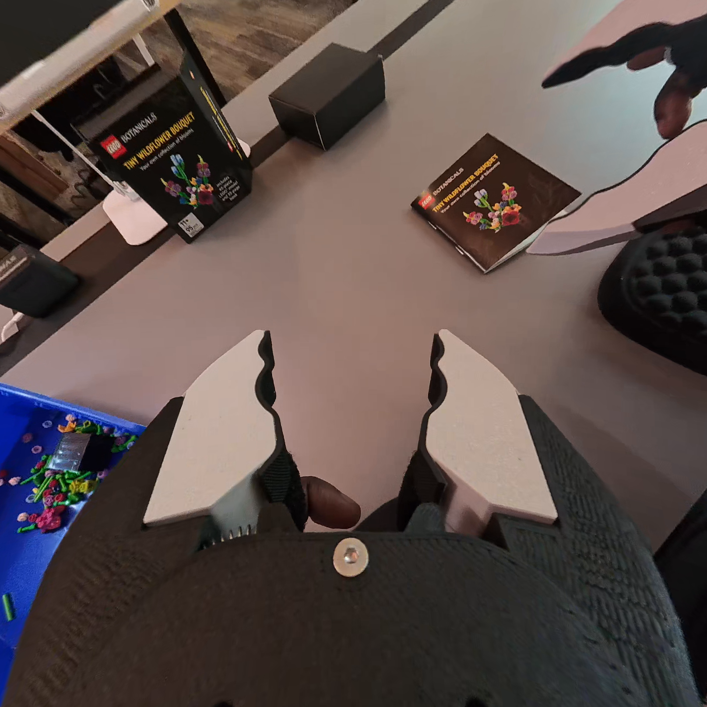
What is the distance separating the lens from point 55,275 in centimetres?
38.9

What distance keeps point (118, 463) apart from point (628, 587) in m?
0.103

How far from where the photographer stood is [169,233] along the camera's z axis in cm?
41.5

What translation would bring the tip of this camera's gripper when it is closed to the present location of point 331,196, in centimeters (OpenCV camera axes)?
(-2.7, -18.6, 22.7)

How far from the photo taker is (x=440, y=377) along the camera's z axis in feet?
0.315

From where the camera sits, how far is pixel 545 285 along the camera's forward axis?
0.264 metres

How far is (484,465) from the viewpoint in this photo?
0.068m

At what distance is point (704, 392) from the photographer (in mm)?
208

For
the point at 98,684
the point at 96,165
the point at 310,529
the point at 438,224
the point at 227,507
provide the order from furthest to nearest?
1. the point at 96,165
2. the point at 438,224
3. the point at 310,529
4. the point at 227,507
5. the point at 98,684

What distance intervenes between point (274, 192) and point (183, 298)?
184mm

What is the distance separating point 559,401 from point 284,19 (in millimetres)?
3271

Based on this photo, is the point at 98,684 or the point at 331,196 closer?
the point at 98,684

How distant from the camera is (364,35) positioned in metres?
0.496

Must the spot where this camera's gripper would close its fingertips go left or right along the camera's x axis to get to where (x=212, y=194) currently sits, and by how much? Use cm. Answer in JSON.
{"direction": "left", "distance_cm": 17.8}

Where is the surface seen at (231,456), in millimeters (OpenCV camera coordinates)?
(-29, 25, 71)

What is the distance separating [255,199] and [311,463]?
351 millimetres

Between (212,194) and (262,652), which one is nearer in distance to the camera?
(262,652)

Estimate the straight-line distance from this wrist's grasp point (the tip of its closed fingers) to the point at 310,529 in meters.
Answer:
0.176

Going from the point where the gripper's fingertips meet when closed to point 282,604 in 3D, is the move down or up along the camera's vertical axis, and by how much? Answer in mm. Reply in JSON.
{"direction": "down", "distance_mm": 47}

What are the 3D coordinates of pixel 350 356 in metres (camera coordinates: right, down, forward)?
(-0.003, 0.003, 0.282)

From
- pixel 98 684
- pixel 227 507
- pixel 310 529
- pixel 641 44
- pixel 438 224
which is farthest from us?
pixel 438 224

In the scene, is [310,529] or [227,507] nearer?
[227,507]

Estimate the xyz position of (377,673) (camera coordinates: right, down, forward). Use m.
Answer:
(0.003, 0.041, 0.038)

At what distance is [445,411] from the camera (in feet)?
0.271

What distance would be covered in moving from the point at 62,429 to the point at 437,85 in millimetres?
621

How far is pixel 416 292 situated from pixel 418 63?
0.391m

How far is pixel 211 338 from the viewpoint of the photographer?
1.076ft
